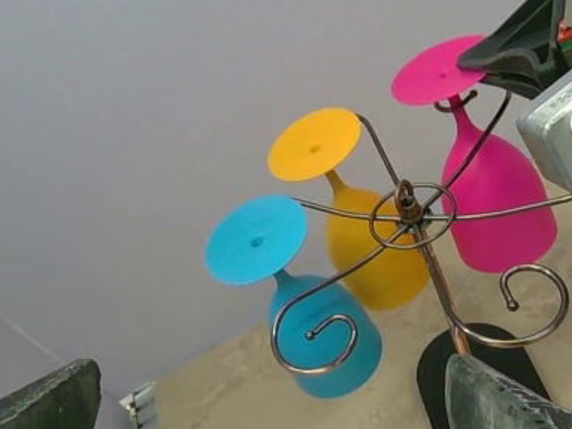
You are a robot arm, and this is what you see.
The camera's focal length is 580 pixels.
Operator: Point (220,405) or point (111,100), farther from camera?
A. point (111,100) B. point (220,405)
Robot: B. point (220,405)
Operator: Point (354,186) or point (241,53), farther from camera?
A. point (354,186) B. point (241,53)
Robot: A. point (354,186)
Operator: Straight-line distance, point (387,322) to point (220,405)?
A. 24.5 cm B. 11.2 cm
Robot: A. 24.5 cm
Operator: What's the distance to point (12,384) from the camera position?
A. 31.2 cm B. 64.5 cm C. 133.3 cm
Robot: B. 64.5 cm
Operator: what is distance of point (387,322) to the camera
A. 47.9 cm B. 71.9 cm
Robot: B. 71.9 cm
Operator: Range to point (536,296)?
A. 135.7 cm B. 31.3 cm C. 65.1 cm D. 15.0 cm
Robot: C. 65.1 cm
